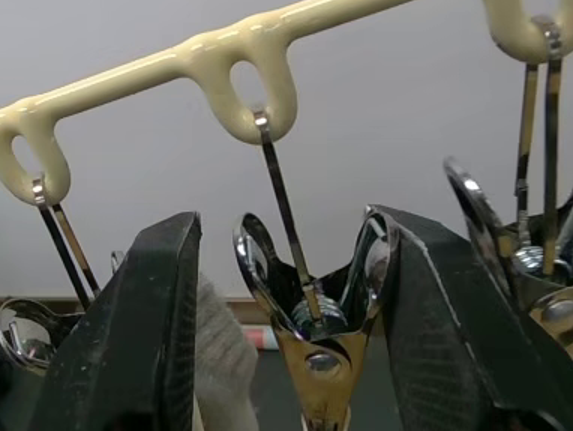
The surface at (486, 374) — depth?
approx. 0.066 m

For this image, determine the depth of the surface at (504, 326).
approx. 0.072 m

depth of the surface at (386, 277)
approx. 0.097 m

In this photo, does the surface at (419, 266) lie less than 0.1 m from the point the shot was taken from?
yep

Say how far the surface at (504, 326) is from the surface at (486, 379).
approx. 0.008 m

What's the camera's distance to the surface at (213, 77)?
approx. 0.126 m

Depth estimate for the surface at (417, 244), please.
approx. 0.087 m

